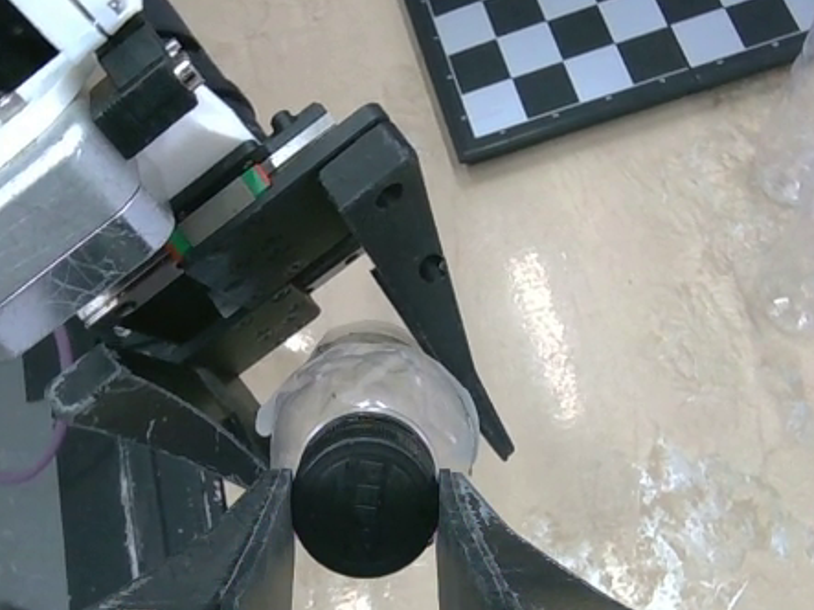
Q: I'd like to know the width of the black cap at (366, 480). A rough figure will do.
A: 3 centimetres.
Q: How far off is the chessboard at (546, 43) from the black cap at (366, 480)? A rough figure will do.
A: 45 centimetres.
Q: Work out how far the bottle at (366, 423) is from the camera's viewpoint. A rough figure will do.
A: 15 centimetres.
